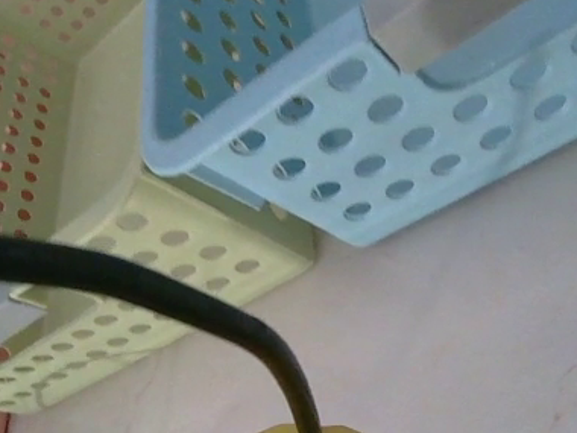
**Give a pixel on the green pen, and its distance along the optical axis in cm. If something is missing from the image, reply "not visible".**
not visible

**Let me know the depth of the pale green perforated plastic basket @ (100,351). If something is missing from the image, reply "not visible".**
24.0 centimeters.

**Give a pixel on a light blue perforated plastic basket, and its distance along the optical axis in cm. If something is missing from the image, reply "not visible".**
(466,137), 15.0 centimeters

